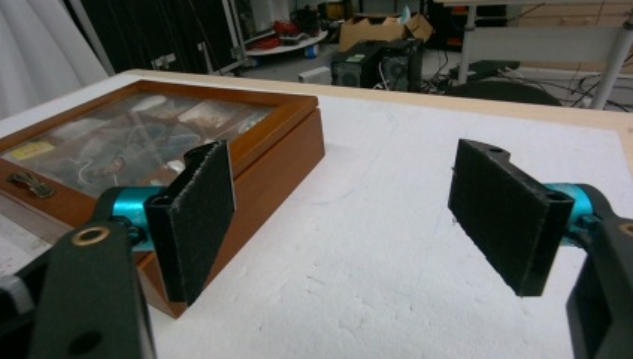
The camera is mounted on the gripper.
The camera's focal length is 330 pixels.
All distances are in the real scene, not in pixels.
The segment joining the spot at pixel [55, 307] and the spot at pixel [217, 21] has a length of 265 centimeters.
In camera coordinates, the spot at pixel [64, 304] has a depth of 5 centimeters.
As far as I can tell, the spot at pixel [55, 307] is 5 centimeters from the camera.
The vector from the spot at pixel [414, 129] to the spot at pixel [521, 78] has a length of 213 centimeters.
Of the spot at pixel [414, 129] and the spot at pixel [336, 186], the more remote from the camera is the spot at pixel [414, 129].
